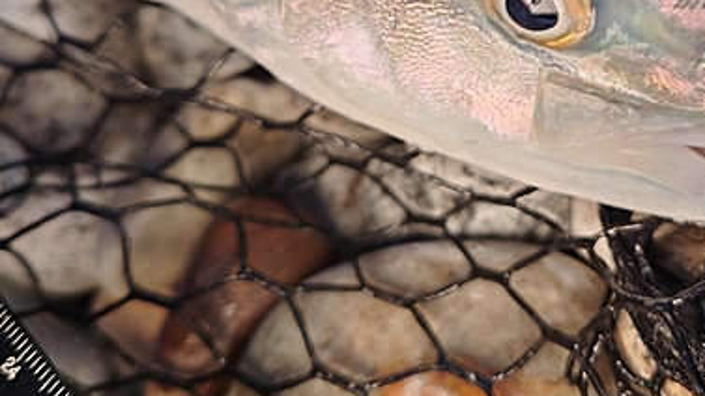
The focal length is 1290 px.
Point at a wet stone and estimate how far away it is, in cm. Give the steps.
Pixel: (414, 361)
Endpoints: (249, 346), (612, 376)
Apparent size = √((612 - 249)² + (376 - 346)²) = 364 px
Real size ≈ 5.0 cm
Distance from the camera = focal length · real size / apparent size = 1290 · 5.0 / 364 = 17.7 cm
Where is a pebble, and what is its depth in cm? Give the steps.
Pixel: (423, 200)
Endpoints: (277, 185), (591, 219)
Apparent size = √((591 - 277)² + (219 - 185)²) = 316 px
Real size ≈ 4.7 cm
Distance from the camera = focal length · real size / apparent size = 1290 · 4.7 / 316 = 19.2 cm
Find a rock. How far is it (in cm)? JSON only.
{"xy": [227, 301], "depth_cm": 18.3}
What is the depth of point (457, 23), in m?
0.144
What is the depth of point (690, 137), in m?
0.147
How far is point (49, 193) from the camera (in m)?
0.181
